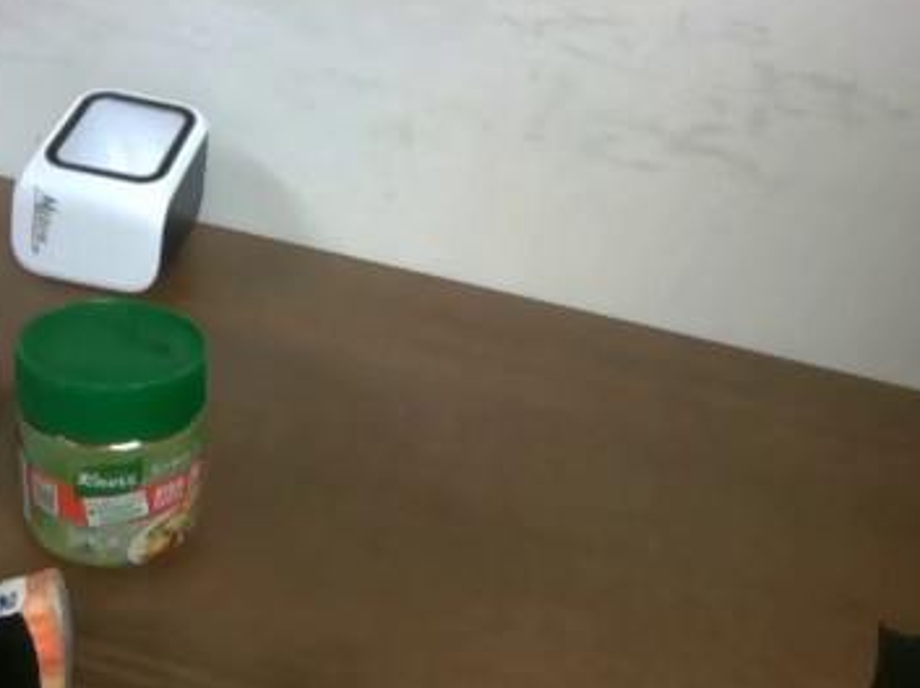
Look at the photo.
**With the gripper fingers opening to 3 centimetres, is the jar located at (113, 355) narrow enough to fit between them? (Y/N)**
N

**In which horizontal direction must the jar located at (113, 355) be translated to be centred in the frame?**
right

